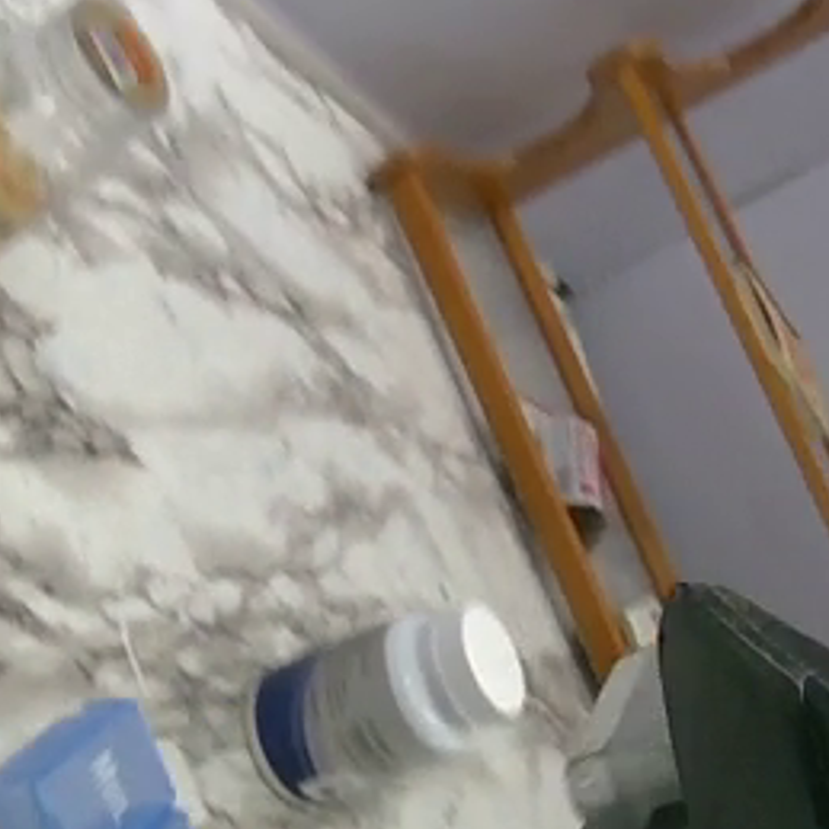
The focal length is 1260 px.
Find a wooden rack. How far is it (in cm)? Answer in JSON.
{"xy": [644, 91], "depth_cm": 70.9}
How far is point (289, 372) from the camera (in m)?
0.566
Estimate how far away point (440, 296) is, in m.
0.734
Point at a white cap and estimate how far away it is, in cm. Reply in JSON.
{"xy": [475, 657], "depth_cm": 40.0}
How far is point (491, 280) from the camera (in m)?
0.840
